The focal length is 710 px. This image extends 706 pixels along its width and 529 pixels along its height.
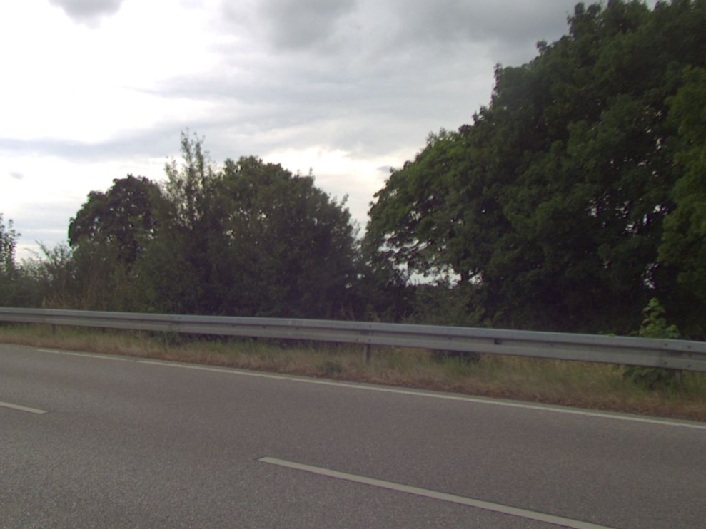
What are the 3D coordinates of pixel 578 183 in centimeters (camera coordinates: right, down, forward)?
(706, -253, 2432)

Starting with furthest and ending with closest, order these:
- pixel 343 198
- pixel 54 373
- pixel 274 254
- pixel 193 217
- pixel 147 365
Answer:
pixel 193 217 → pixel 343 198 → pixel 274 254 → pixel 147 365 → pixel 54 373

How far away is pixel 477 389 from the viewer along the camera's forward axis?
8.89m

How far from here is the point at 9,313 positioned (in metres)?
15.6

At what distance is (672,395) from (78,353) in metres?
9.85

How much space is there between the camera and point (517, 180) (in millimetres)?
22411

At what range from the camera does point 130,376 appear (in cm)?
1011

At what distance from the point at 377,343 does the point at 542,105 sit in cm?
1481

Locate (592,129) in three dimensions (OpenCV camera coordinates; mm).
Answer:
(6463, -3631, 21026)

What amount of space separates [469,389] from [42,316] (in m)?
10.0

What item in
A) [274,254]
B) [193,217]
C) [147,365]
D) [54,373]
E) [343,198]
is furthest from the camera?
[193,217]

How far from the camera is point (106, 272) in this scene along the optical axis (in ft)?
59.7

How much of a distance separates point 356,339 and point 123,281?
823 cm

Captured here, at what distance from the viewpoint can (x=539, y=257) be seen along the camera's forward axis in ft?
75.2

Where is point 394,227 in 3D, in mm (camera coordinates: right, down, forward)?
(1870, -1754, 35037)

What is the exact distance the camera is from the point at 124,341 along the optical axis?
44.0ft

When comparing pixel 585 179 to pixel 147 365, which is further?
pixel 585 179

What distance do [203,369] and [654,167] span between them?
46.8 feet

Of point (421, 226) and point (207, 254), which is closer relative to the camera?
point (207, 254)

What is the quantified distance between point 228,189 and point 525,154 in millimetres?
10114

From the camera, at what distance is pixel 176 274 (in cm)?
1419

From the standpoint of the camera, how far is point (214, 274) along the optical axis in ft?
50.6

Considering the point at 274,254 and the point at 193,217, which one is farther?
the point at 193,217
